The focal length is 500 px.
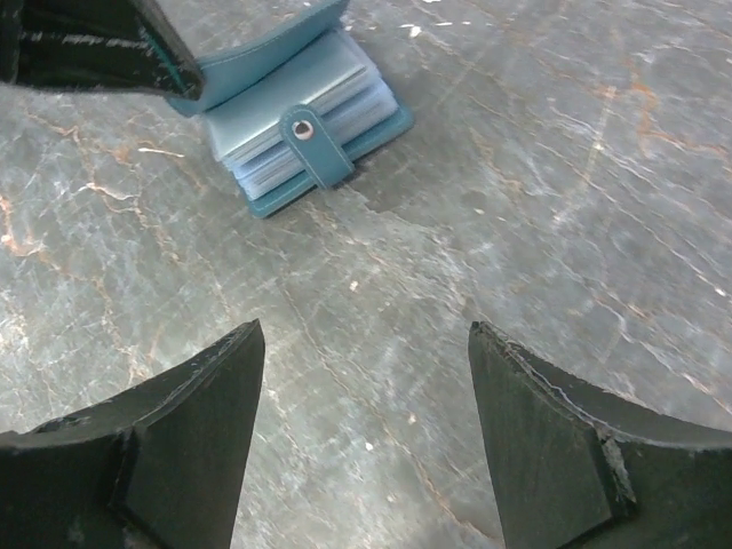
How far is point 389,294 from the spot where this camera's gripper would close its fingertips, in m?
0.104

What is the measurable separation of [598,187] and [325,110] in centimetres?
14.2

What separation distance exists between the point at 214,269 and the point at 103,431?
8.50 inches

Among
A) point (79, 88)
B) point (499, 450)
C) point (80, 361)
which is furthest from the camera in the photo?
point (80, 361)

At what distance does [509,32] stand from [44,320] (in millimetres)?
319

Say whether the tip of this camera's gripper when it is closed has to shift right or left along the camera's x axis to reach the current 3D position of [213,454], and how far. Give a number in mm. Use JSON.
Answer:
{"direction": "left", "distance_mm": 31}

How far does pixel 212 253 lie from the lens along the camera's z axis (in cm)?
28.1

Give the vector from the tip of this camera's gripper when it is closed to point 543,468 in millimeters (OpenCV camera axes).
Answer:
(31, 17, -64)

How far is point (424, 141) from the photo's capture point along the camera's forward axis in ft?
0.893

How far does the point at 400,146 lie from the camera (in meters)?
0.274

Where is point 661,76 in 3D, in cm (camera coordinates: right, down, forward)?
(15.3, -10.3, 25.3)

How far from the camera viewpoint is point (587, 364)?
0.732 ft

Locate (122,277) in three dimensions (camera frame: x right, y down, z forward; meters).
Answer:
(-0.142, 0.002, 0.290)

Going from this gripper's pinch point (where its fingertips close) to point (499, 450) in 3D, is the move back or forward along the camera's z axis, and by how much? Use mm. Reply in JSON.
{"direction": "back", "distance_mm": 34}

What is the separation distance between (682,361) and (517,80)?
0.165 meters

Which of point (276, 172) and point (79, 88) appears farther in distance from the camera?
point (276, 172)

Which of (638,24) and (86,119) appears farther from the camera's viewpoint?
(86,119)

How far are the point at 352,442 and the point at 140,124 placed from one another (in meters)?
0.241

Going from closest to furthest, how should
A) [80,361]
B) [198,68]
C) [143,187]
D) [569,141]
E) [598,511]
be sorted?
[598,511], [198,68], [569,141], [80,361], [143,187]

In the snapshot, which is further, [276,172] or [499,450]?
[276,172]

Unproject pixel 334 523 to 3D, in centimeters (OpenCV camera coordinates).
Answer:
(-1.4, 11.5, 22.8)

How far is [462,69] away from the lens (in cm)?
28.0

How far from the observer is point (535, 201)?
9.81 inches

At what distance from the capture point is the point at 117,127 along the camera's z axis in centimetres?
32.3

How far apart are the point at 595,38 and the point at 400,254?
0.160 m

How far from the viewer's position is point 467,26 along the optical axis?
0.287m

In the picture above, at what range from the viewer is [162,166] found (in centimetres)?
30.6
